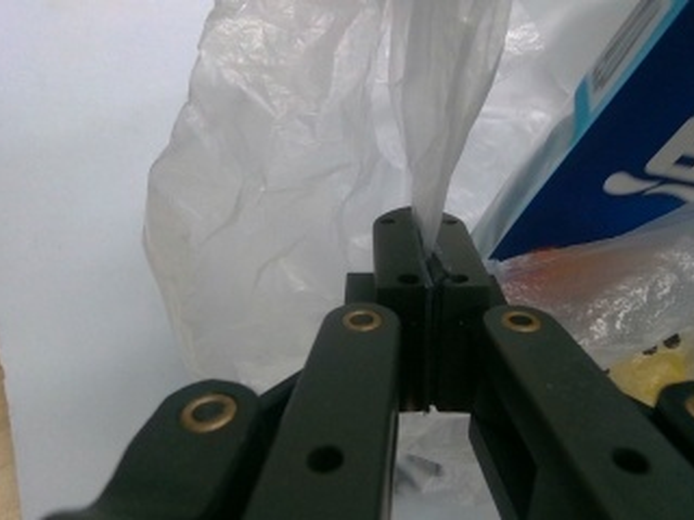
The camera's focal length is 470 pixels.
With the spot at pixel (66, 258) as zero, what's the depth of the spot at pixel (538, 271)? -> about -8.1 cm
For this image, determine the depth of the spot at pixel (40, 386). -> about 18.8 cm
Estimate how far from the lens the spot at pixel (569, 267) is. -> about 14.0 cm
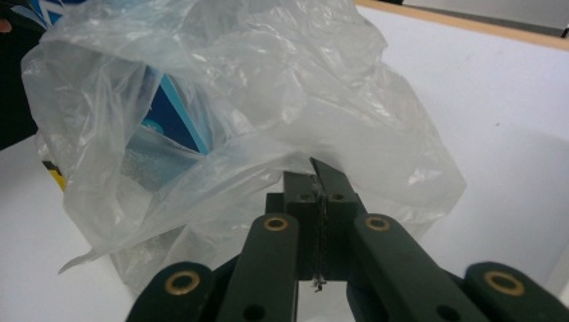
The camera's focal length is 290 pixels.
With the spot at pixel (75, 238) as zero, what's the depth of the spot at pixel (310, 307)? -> about -7.1 cm
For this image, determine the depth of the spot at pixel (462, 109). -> about 25.3 cm
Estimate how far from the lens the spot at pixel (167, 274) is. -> about 5.7 cm
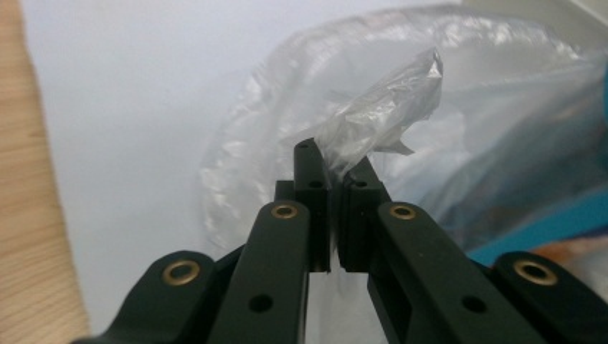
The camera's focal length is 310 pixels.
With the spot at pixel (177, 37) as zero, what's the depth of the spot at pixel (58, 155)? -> about -7.6 cm
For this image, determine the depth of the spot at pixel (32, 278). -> about 17.3 cm
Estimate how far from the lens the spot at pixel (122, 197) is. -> about 19.1 cm
